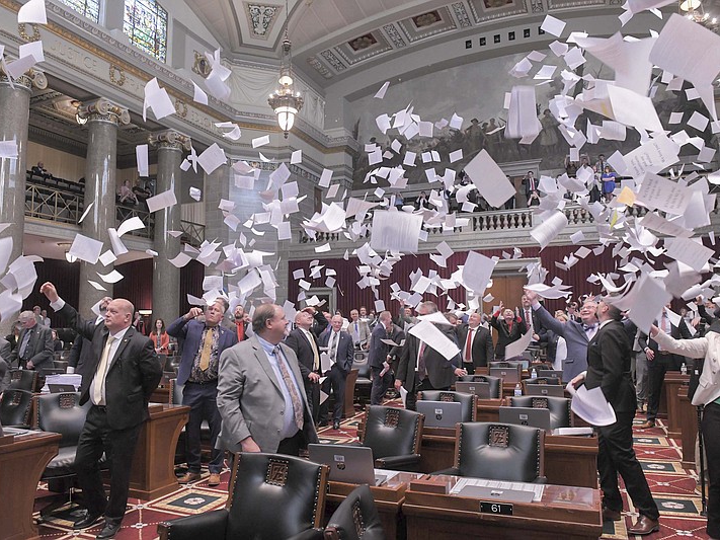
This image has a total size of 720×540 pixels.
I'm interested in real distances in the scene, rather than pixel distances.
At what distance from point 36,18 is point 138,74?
34.2 feet

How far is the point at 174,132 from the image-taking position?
14286 mm

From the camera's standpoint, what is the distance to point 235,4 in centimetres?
1559

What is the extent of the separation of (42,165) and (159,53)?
13.0ft

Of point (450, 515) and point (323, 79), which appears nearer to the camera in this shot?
point (450, 515)

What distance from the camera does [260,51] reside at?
16.8 meters

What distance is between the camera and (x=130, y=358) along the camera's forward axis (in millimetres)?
3776

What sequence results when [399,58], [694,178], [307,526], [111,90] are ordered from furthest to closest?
[399,58], [111,90], [694,178], [307,526]

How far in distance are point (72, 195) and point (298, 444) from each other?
39.6 ft

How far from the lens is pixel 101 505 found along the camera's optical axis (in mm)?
3873

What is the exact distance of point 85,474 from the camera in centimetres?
377

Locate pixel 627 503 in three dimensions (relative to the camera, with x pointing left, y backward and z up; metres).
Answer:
(-1.96, -4.34, -1.71)

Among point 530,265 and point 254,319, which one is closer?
point 254,319

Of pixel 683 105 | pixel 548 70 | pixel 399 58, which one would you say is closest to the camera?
pixel 548 70

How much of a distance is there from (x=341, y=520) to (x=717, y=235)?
14.5 metres

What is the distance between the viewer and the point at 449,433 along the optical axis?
3747 millimetres

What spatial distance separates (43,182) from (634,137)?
15293 mm

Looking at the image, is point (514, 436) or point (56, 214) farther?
point (56, 214)

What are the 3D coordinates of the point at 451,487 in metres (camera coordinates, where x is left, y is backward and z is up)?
(-0.39, -2.53, -0.94)

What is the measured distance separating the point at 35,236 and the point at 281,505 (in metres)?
12.0

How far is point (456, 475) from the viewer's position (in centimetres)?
305

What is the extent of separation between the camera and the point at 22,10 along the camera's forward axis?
10.9 feet

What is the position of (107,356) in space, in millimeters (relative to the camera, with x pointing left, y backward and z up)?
(1658, -3851, -566)
